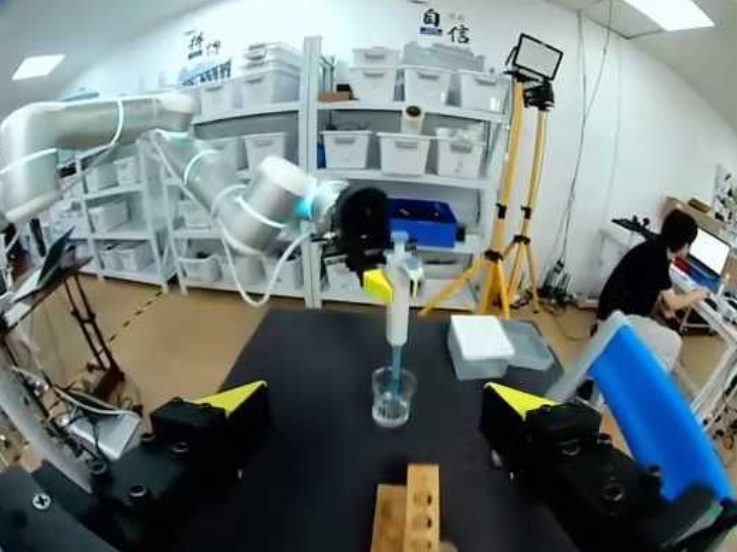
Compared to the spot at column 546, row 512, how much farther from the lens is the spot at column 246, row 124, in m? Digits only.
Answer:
1.75
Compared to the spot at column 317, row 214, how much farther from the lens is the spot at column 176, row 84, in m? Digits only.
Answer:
1.38
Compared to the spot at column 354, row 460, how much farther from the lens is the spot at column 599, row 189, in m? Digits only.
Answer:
1.58
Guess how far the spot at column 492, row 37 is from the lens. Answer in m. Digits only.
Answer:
1.57
